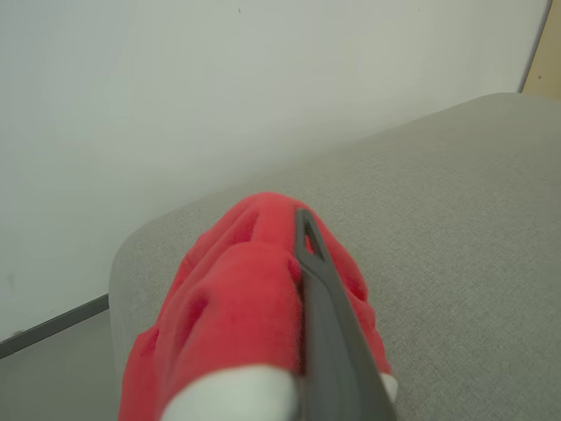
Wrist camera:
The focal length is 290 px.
> Could you check which is nearer to the camera, the surface at (x=207, y=151) or the surface at (x=221, y=56)?
The surface at (x=221, y=56)
> Could you check which is nearer to the camera, the surface at (x=212, y=65) or the surface at (x=71, y=18)?
The surface at (x=71, y=18)
> Could you check which is nearer to the camera, the surface at (x=357, y=107) or the surface at (x=58, y=326)?
The surface at (x=58, y=326)
> What's the distance to the surface at (x=82, y=86) from the camera position (millimeters)? A rough figure will do.
477 mm
> Estimate, in the real 3D scene, the distance from the surface at (x=207, y=151) to the surface at (x=71, y=18). (in millimeters) A rough figure will do.
332 mm
> Work out how far the surface at (x=357, y=107) is from the surface at (x=221, y=56). (in millimeters) A rough figure will do.
405 mm
> Report the point-to-point distance between the surface at (x=58, y=326) and the surface at (x=212, y=65). (in millimeters) A rough figure will do.
619 mm
